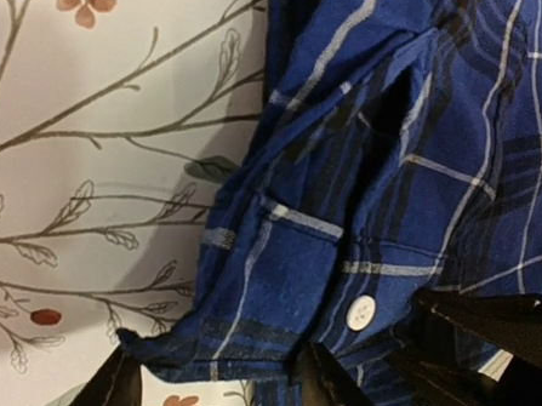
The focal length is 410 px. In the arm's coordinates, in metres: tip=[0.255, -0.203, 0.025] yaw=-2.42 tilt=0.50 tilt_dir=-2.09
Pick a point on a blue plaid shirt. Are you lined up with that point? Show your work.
Blue plaid shirt: at (431, 150)
Spot straight below the gripper: (202, 334)
Offset right in the picture ≈ 0.091 m
Offset up in the picture ≈ 0.038 m
Picture right, in the arm's axes = (cos(yaw), sin(yaw)) = (cos(-2.42), sin(-2.42)) = (-0.751, -0.661)
Picture up, in the arm's axes = (-sin(yaw), cos(yaw)) = (0.661, -0.751)
Move = offset right * picture right + offset up * picture up = 0.091 * (-0.751, -0.661) + 0.038 * (0.661, -0.751) = (-0.043, -0.089) m
New position = tip + move = (0.255, -0.203) + (-0.043, -0.089) = (0.212, -0.292) m
Distance to move = sqrt((-0.043)^2 + (-0.089)^2) = 0.099 m
Lined up (within 0.02 m)? 0.099 >= 0.02, so no
